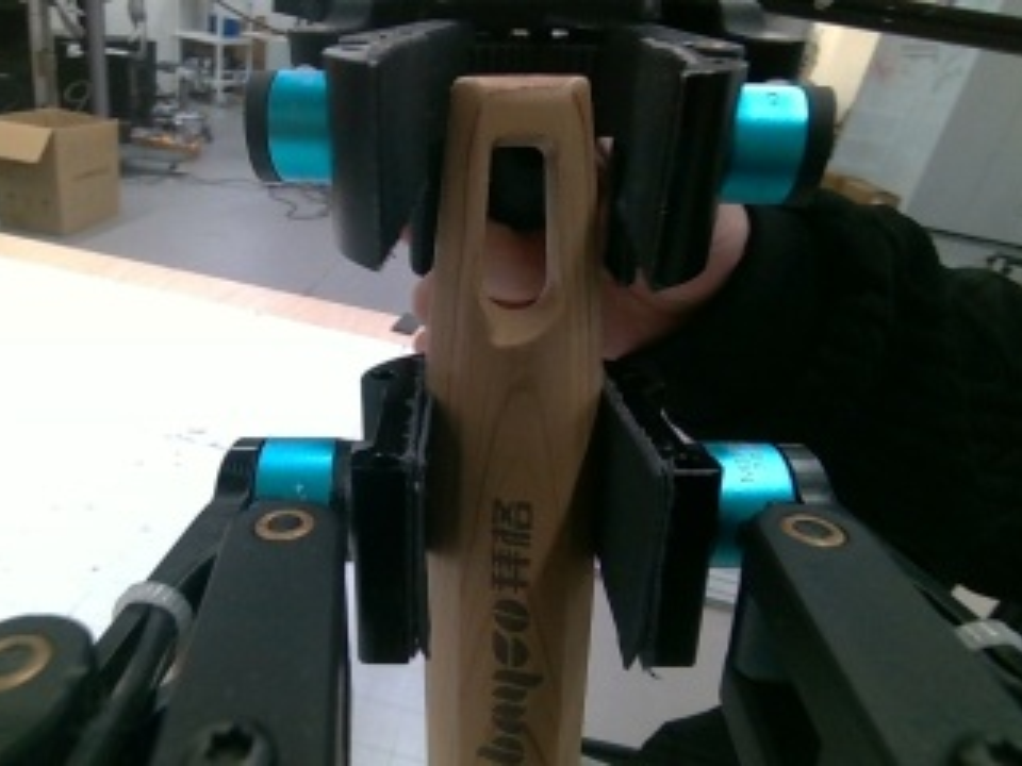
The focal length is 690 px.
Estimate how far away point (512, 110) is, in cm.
8.0
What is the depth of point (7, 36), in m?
3.221
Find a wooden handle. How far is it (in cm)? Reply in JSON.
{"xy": [515, 359], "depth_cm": 8.1}
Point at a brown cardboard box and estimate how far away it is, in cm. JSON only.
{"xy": [49, 145], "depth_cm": 234.6}
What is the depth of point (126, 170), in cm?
356.6
